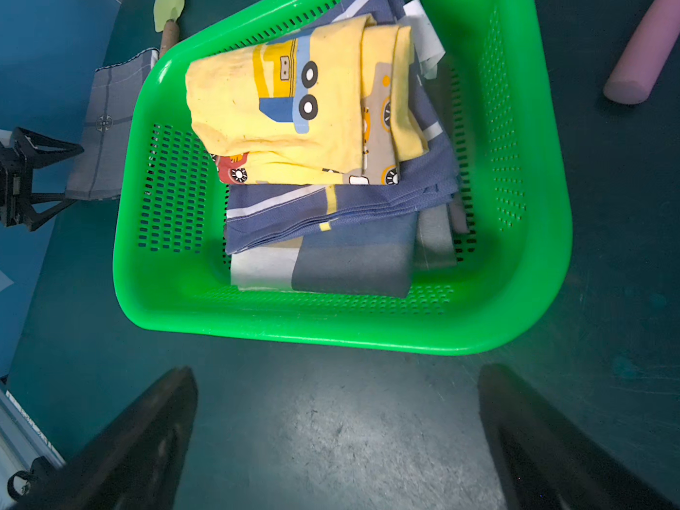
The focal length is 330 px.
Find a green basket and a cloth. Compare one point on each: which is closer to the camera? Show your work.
Green basket: pixel (474, 306), depth ≈ 18.8 cm
Cloth: pixel (94, 182), depth ≈ 54.5 cm
Comparison: 18.8 < 54.5
Closer: green basket
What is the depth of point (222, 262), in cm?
38.6
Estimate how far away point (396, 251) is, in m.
0.245
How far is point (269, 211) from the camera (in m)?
0.311
